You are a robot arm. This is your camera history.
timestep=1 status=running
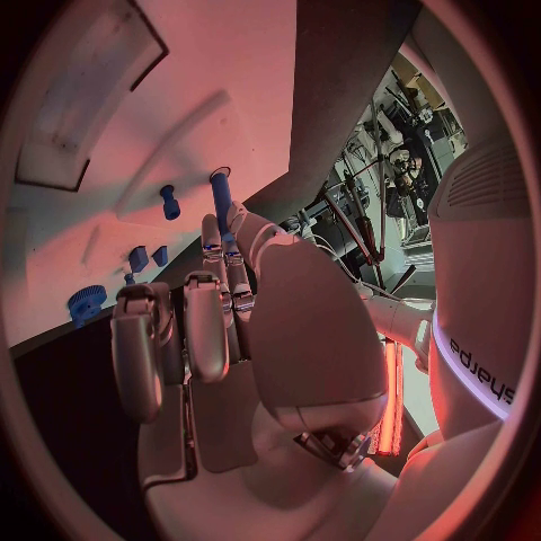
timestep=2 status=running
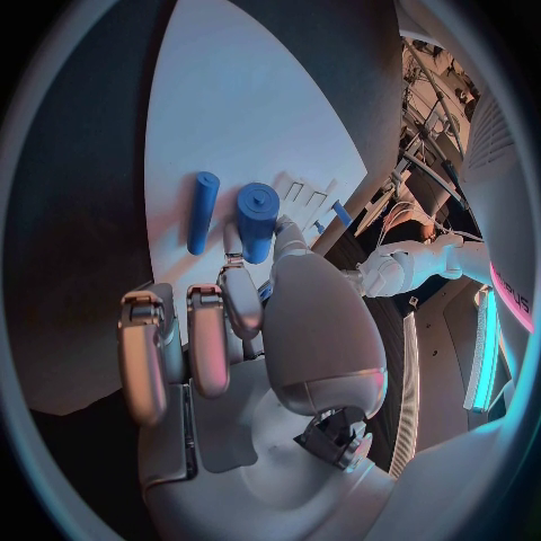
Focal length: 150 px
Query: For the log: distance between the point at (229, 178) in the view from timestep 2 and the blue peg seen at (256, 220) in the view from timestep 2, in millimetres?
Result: Approximately 32 mm
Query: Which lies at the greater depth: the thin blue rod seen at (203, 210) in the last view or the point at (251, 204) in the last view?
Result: The point at (251, 204) in the last view
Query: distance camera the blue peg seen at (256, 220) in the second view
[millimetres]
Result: Approximately 105 mm
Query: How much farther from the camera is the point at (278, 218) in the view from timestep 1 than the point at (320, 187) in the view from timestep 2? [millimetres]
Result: 295 mm
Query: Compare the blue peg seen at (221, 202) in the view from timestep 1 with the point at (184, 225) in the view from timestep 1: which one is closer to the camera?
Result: The blue peg seen at (221, 202) in the view from timestep 1
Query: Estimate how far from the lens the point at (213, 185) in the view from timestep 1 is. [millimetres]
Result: Approximately 125 mm
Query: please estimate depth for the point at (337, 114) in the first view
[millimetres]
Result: Approximately 139 mm
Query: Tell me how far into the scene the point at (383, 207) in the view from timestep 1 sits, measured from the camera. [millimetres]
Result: Approximately 485 mm
